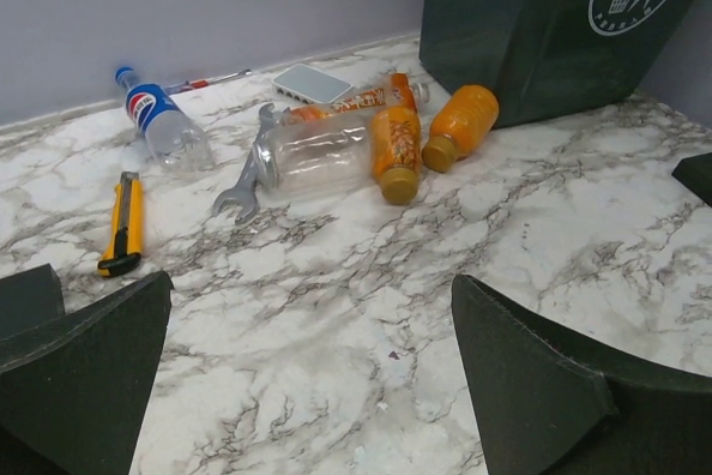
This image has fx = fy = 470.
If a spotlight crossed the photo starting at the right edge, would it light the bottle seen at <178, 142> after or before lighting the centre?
after
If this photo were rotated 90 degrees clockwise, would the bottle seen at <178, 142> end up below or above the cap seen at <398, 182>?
above
